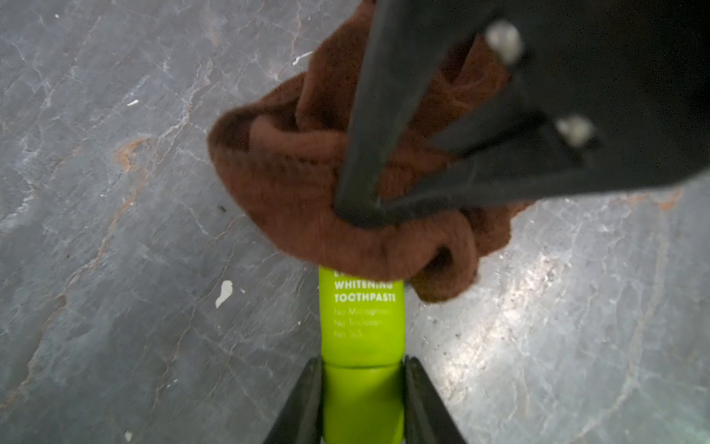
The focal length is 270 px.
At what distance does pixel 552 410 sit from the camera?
10.9cm

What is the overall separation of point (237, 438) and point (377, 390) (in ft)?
0.24

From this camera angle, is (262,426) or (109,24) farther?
(109,24)

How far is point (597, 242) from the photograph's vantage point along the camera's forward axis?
0.388 ft

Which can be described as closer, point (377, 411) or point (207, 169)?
point (377, 411)

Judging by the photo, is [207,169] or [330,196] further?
[207,169]

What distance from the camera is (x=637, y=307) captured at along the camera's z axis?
113 mm

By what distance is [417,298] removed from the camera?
0.12m

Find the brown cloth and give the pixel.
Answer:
(287,182)

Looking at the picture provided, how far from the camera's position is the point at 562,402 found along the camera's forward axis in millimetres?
109

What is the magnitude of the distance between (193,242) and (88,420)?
0.263 feet

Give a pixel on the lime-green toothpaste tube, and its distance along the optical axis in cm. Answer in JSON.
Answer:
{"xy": [361, 319], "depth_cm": 8.7}

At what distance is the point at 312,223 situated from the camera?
0.09m

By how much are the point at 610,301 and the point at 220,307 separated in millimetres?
171

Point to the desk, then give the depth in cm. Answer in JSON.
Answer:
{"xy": [105, 224], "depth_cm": 13.2}

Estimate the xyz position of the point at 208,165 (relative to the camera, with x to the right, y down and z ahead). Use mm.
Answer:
(-72, -26, 134)

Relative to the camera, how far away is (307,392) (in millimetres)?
76

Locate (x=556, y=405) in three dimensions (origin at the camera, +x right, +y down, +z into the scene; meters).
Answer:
(0.083, 0.070, 0.109)

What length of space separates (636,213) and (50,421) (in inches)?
10.70

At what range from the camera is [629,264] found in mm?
116
